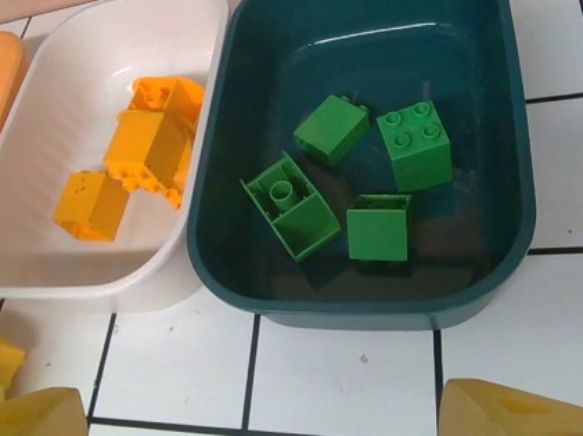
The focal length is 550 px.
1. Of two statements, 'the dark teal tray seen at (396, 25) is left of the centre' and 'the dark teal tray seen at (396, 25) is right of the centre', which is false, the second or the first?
the first
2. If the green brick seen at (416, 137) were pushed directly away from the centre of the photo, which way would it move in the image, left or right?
right
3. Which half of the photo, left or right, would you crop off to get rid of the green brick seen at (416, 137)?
right
